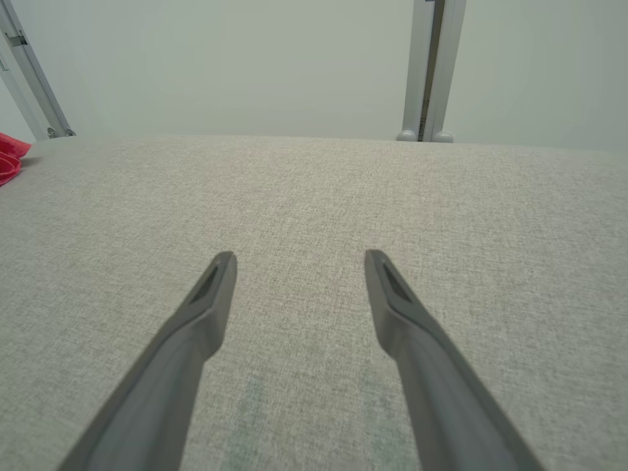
What depth does the camera see the spot at pixel 470,34 at? Roughly is fine. -> 562 mm.
How far away from the viewer does the spot at pixel 207,227 sit? Roughly is fine. -> 222 mm.
What's the depth of the spot at pixel 553,118 in this frame? Roughly is fine. -> 598 mm.
Find the distance between the spot at pixel 266,421 and the camera. Roughly is fine. -> 125 mm.
At what distance from the camera does the spot at pixel 291,241 appear? Roughly is fine. -> 206 mm.
Camera-to-spot at pixel 456,230 range? Roughly is fine. -> 206 mm.
please estimate depth for the spot at pixel 161,140
Roughly is fine. -> 392 mm.
Estimate the distance that separates the spot at pixel 161,140 and the spot at pixel 456,230. Roughly is fine. -> 355 mm.
